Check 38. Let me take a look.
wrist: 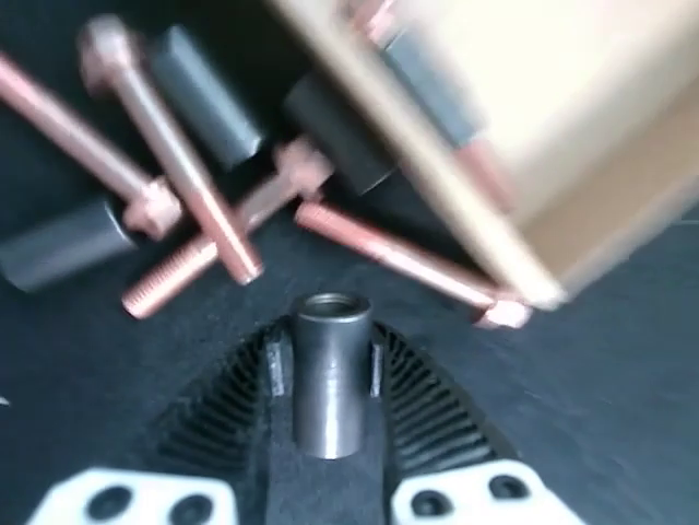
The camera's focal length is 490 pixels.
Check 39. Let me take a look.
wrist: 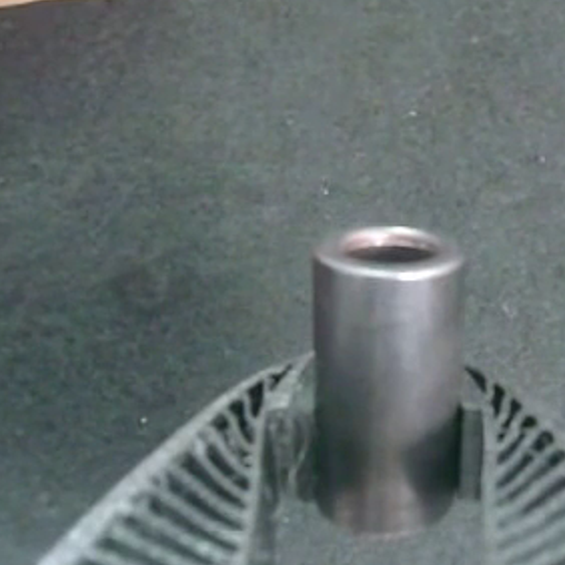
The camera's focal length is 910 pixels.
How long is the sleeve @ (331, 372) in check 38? 4.1 cm
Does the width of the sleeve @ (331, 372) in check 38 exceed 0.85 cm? yes
